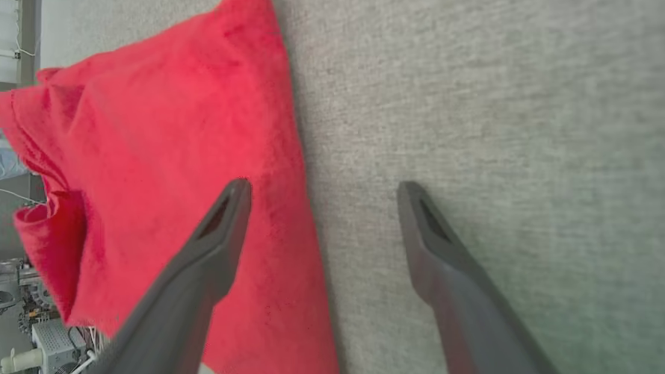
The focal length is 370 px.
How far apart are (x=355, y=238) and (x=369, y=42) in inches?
2.49

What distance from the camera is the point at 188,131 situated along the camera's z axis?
0.148 metres

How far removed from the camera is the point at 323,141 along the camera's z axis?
12.7 cm

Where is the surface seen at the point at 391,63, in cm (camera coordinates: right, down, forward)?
(1.7, -3.7, 10.7)

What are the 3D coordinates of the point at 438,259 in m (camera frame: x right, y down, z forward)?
(0.023, 0.016, 0.083)

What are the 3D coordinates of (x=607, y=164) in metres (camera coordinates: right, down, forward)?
(0.057, -0.005, 0.079)

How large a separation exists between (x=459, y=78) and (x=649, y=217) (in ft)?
0.162

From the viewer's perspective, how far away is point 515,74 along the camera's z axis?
87mm

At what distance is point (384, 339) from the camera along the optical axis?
0.411 ft

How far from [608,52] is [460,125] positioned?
0.111 feet

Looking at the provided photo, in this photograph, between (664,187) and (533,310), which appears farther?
(533,310)

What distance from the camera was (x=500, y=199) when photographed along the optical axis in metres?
0.094

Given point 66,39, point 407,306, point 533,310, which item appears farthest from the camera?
point 66,39

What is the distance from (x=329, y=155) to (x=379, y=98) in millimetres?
27

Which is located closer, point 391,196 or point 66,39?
point 391,196

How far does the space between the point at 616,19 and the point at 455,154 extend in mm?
44

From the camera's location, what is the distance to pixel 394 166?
0.364ft

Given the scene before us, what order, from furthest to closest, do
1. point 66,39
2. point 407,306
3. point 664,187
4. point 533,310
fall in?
point 66,39, point 407,306, point 533,310, point 664,187

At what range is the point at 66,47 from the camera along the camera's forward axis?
334mm

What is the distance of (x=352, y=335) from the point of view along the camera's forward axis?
0.439ft

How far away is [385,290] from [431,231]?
0.039 metres

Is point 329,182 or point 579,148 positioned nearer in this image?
point 579,148

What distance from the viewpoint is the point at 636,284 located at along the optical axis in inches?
3.14
